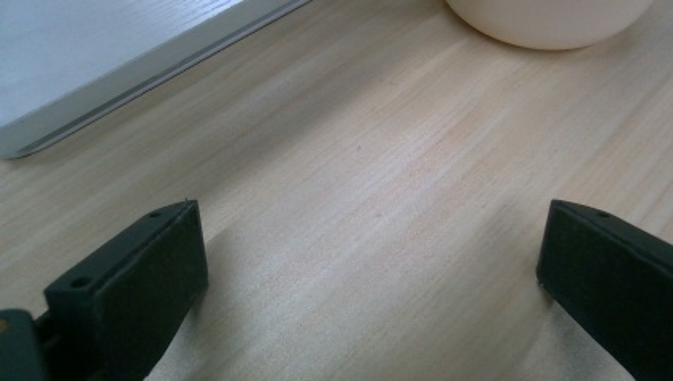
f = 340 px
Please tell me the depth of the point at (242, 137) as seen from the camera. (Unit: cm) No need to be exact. The depth is 12 cm.
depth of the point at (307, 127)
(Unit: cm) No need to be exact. Close to 12 cm.
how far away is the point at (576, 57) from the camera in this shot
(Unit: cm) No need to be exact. About 14 cm.
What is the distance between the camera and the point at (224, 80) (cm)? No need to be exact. That's 13 cm.
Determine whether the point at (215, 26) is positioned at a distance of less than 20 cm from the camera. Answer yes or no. Yes
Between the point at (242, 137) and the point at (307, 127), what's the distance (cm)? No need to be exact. roughly 2 cm
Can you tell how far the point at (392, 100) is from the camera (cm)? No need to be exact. The camera is 12 cm from the point at (392, 100).
